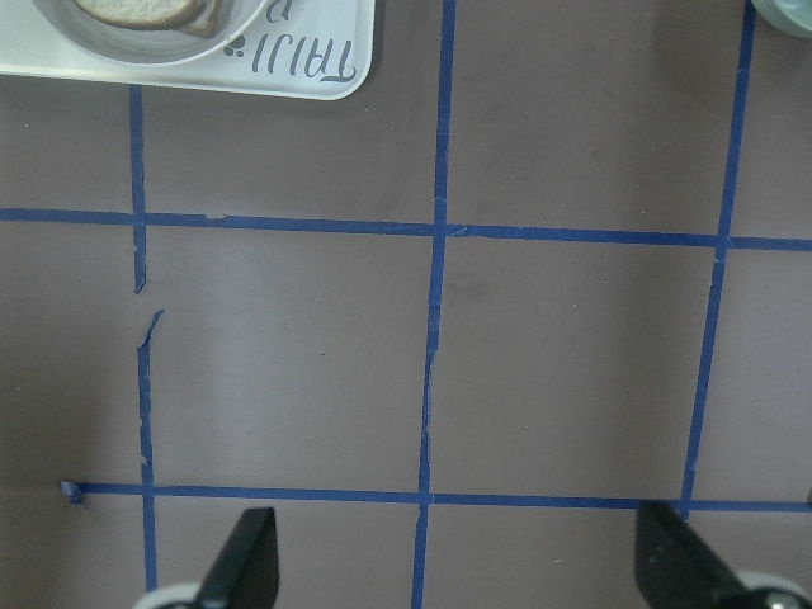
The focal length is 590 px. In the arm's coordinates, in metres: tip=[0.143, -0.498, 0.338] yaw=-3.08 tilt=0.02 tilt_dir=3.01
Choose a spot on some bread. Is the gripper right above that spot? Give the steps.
Bread: at (201, 26)
Where the gripper would land: (415, 326)
Gap right in the image ≈ -0.158 m
Gap up in the image ≈ 0.236 m
Image right, in the arm's axes = (cos(yaw), sin(yaw)) = (cos(-3.08), sin(-3.08)) = (-0.998, -0.062)
Image up, in the arm's axes = (-sin(yaw), cos(yaw)) = (0.062, -0.998)
Move = gap right * image right + gap up * image up = -0.158 * (-0.998, -0.062) + 0.236 * (0.062, -0.998) = (0.172, -0.226) m
Goal = tip + move = (0.143, -0.498) + (0.172, -0.226) = (0.315, -0.724) m
Distance to move = sqrt(0.172^2 + (-0.226)^2) = 0.284 m
Lined up (within 0.02 m)? 0.284 >= 0.02, so no
